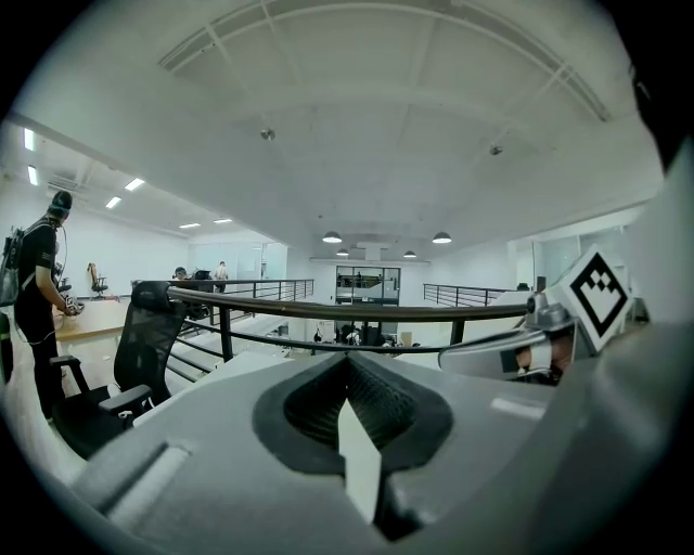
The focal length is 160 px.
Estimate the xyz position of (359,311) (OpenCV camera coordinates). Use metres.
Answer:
(0.064, 0.186, 0.801)

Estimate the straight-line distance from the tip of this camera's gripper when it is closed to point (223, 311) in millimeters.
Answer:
1104

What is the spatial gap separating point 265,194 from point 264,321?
2.937 m

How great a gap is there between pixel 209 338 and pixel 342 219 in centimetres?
503.2

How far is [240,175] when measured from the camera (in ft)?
7.691

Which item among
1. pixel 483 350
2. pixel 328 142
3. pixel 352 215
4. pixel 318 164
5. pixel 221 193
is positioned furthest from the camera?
pixel 352 215

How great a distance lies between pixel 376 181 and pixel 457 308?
153.66 inches

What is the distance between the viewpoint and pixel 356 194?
4.289 meters

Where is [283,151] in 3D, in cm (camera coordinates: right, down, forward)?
(-126.3, -248.0, 270.2)

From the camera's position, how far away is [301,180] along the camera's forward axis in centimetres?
365.5

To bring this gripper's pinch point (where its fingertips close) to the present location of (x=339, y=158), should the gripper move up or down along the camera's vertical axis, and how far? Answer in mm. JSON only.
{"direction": "up", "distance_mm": 2516}

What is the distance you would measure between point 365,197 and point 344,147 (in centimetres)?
177.7

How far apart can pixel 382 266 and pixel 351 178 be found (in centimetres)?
453.2

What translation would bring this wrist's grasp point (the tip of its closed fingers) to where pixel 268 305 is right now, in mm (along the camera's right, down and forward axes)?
(-433, 114, 723)

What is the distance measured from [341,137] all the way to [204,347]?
3607 mm

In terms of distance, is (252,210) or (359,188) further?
(359,188)

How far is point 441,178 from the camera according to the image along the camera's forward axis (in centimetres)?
328.4

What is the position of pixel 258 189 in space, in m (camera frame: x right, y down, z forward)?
(-1.812, -1.765, 2.910)

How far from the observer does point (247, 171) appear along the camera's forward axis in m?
2.451

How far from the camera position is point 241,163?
2223mm

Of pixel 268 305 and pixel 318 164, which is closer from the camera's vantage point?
pixel 268 305

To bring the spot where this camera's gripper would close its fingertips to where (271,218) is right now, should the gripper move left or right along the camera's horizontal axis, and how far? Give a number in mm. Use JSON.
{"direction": "left", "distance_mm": 1885}

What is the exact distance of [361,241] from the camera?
6.893 m

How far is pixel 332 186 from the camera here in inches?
156.26

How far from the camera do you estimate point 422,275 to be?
7.346 metres

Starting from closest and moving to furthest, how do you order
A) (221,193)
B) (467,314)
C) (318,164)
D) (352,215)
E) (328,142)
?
(467,314) < (221,193) < (328,142) < (318,164) < (352,215)

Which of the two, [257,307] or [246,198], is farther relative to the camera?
[246,198]
